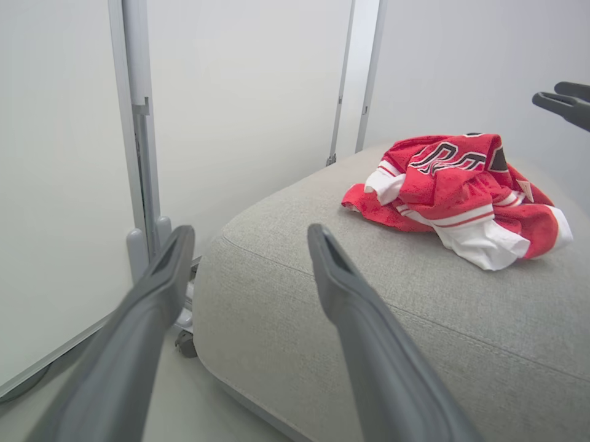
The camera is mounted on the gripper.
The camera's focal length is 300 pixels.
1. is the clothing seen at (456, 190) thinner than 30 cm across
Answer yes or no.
yes
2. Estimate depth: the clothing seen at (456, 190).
31.9 cm
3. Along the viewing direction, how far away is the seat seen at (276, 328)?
35.9 cm
